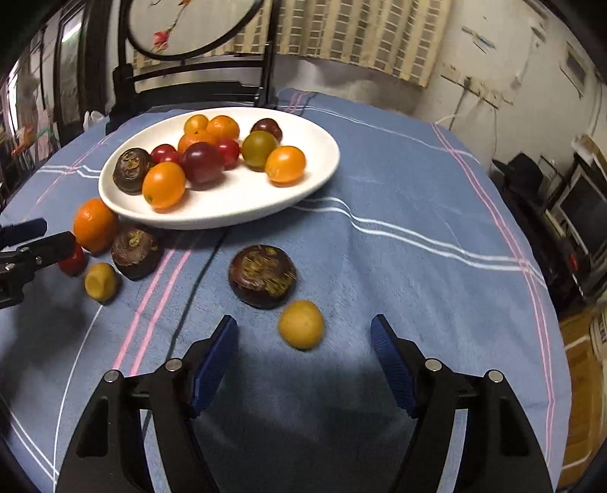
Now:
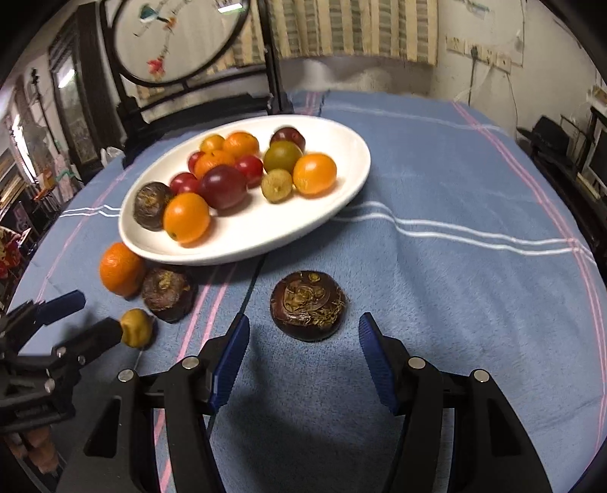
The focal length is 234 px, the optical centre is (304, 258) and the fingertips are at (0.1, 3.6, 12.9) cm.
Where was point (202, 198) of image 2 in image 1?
[181, 169]
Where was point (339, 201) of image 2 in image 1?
[303, 190]
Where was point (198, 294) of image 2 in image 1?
[164, 256]
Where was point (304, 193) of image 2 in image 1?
[273, 180]
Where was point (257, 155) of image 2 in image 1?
[237, 140]
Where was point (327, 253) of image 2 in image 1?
[286, 234]
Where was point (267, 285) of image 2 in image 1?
[228, 253]
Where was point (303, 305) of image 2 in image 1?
[258, 272]
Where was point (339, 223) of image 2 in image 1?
[301, 211]
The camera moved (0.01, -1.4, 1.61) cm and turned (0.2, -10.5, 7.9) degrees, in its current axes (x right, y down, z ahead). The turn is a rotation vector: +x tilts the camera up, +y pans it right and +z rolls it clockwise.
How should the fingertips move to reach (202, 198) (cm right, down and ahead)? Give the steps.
Match in image 1: (181, 169)
Lens distortion: too large to triangulate
Estimated depth ≈ 16.4 cm
Right of the camera ≈ -7.9 cm
Down from the camera ≈ -4.6 cm
Offset = (right, down, depth) - fingertips = (-7.9, -4.6, 16.4) - (0.1, 3.6, 12.9) = (-8.0, -8.2, 3.5) cm
Between the fingers? no
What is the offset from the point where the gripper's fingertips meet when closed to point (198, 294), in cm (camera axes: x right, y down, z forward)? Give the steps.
Match in image 1: (164, 256)
Lens distortion: large, but it has little effect on this depth
With the camera's turn undone = (164, 256) rotated by (-0.2, 10.5, -7.9) degrees = (218, 272)
Parallax in y = 272 - 294 = -22 px
Pixels from centre = 272 - 258 = 14 px
Depth = (focal length × move down - pixels from centre × move ahead) / parallax = (234 × (-1.4) - 14 × 1.61) / (-22) = (-327.6 - 22.54) / (-22) = -350.14 / (-22) = 15.9 cm
Right of the camera ≈ -7.8 cm
Down from the camera ≈ 2.7 cm
Offset = (right, down, depth) - fingertips = (-7.8, 2.7, 15.9) - (0.1, 3.6, 12.9) = (-7.9, -0.9, 3.0) cm
Between the fingers? no
